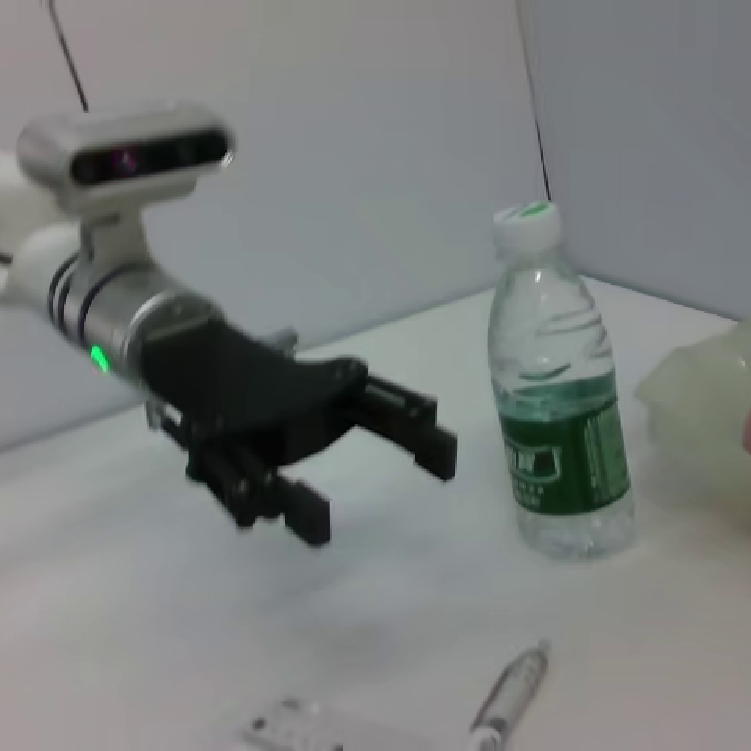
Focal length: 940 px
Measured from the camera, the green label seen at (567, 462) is 18.1 inches away.
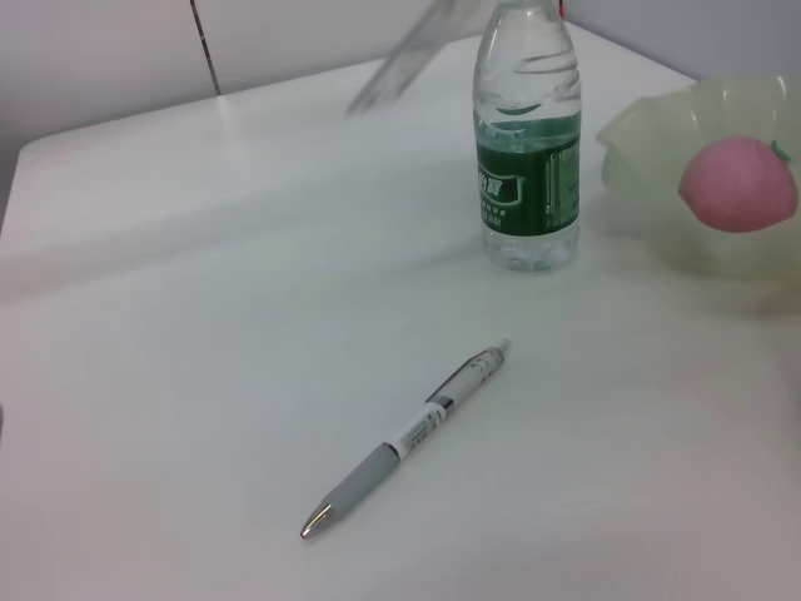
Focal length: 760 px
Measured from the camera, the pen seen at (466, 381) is 15.3 inches away.
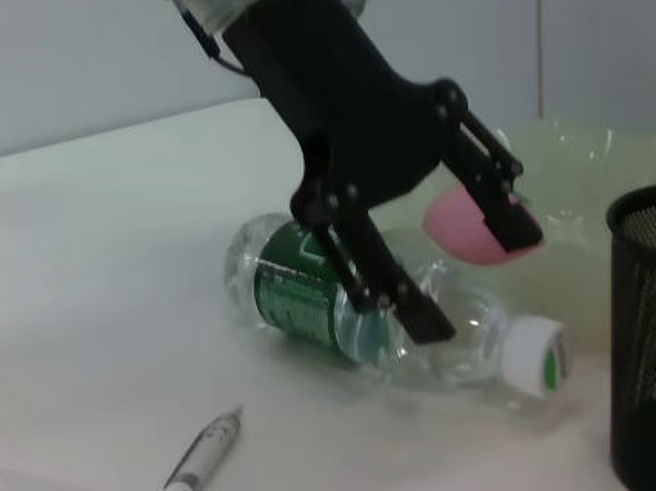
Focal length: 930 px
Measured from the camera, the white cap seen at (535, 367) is 15.3 inches away.
